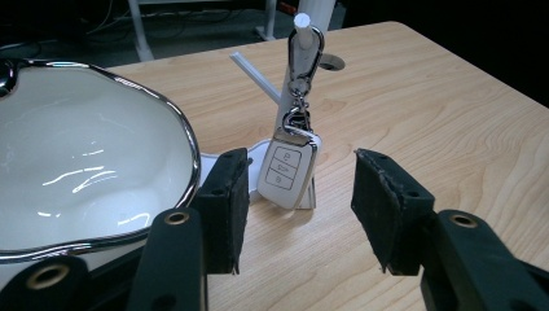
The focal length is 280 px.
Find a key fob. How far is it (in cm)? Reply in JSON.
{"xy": [294, 147], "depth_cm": 19.8}
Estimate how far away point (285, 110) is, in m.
0.207
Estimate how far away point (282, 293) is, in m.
0.202
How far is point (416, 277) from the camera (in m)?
0.222
